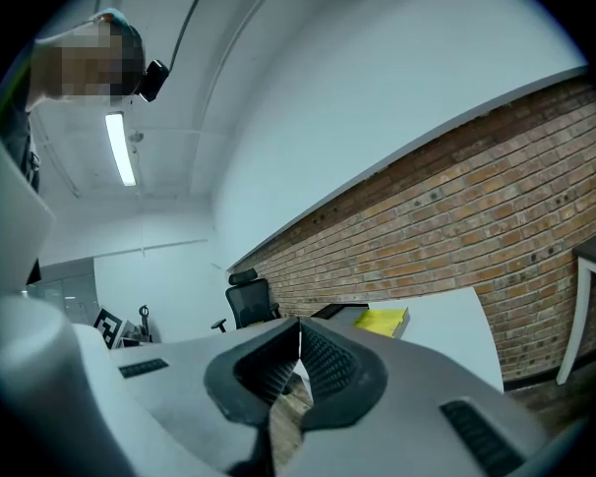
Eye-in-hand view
Out of the surface at (238, 300) and the surface at (431, 244), the one further from the camera is the surface at (238, 300).
In this image, the depth of the surface at (275, 273) is roughly 1.5 m.
The depth at the surface at (201, 334) is 1.9 m.
The surface at (238, 300) and the surface at (220, 259) sit about 1.4 m from each other.
Going straight from the surface at (431, 244) to the surface at (201, 334) covers 3.1 m.
